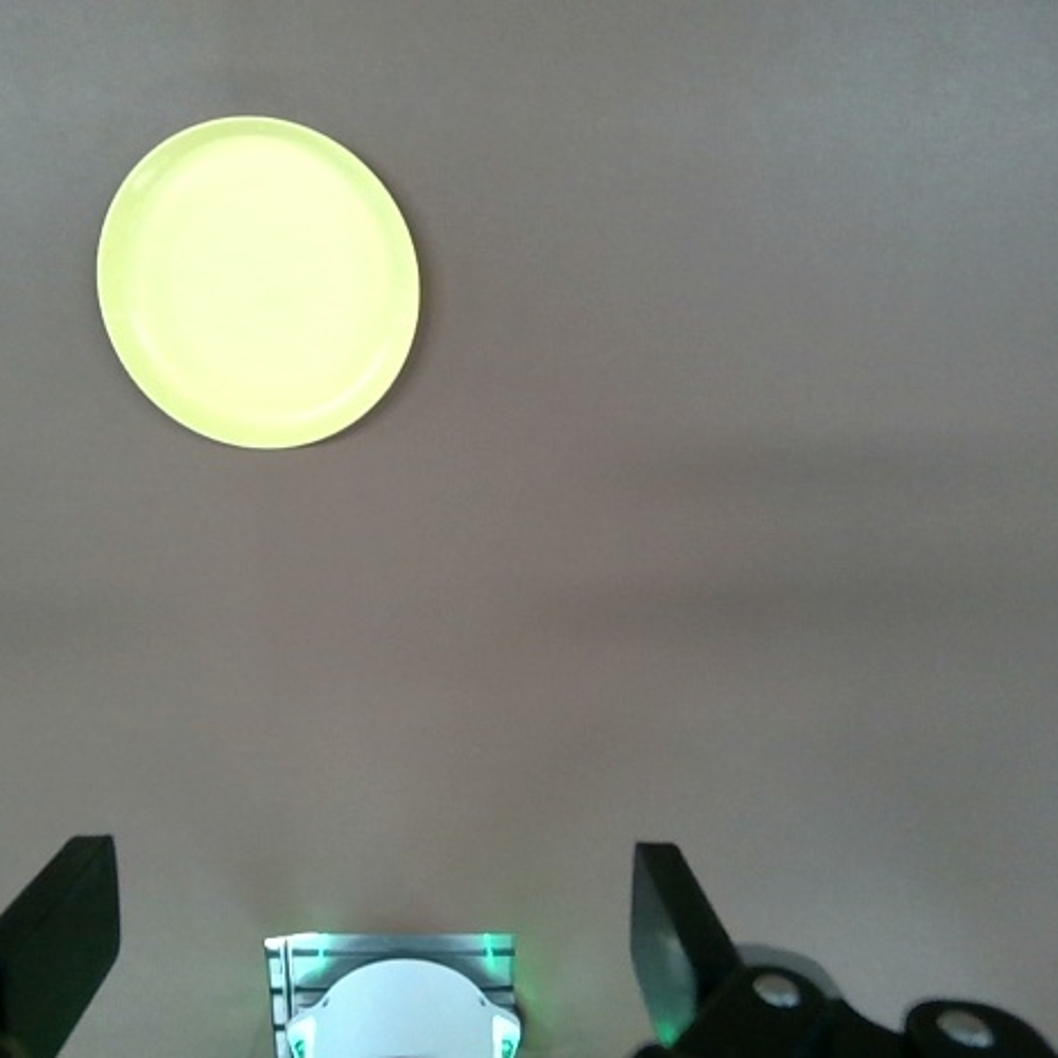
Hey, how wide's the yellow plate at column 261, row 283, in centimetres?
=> About 18.6 cm.
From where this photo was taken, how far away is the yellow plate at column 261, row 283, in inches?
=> About 20.2 in.
